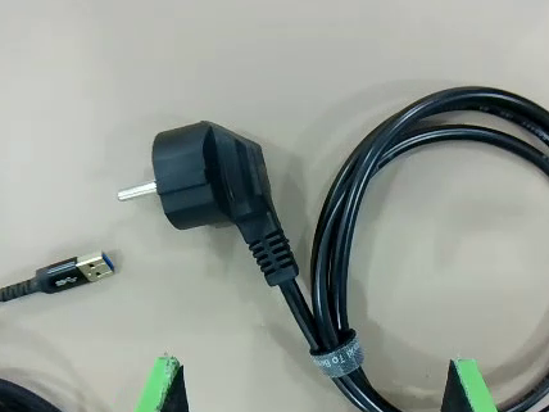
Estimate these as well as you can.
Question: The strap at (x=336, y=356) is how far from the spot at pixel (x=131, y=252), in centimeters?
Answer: 9.3 cm

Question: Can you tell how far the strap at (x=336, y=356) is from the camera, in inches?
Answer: 6.3 in

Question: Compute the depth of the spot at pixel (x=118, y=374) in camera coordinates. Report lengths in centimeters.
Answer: 18.8 cm

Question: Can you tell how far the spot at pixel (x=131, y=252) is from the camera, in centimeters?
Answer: 18.6 cm

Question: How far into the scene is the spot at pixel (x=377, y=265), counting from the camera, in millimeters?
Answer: 184 mm

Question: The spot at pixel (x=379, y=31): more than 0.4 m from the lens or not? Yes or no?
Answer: No

